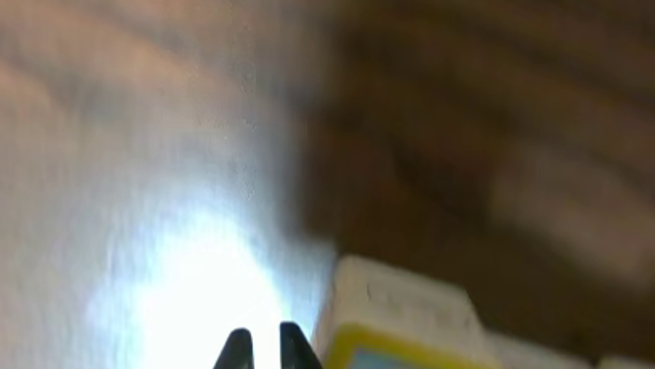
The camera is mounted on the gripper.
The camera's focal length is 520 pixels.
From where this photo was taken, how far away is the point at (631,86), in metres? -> approximately 0.110 metres
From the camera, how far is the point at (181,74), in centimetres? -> approximately 11.2 centimetres
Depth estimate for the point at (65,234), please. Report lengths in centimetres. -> approximately 12.2 centimetres
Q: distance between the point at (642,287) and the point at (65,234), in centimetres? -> approximately 13.0 centimetres
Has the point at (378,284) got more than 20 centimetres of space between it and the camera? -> no
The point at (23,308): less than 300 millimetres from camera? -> yes
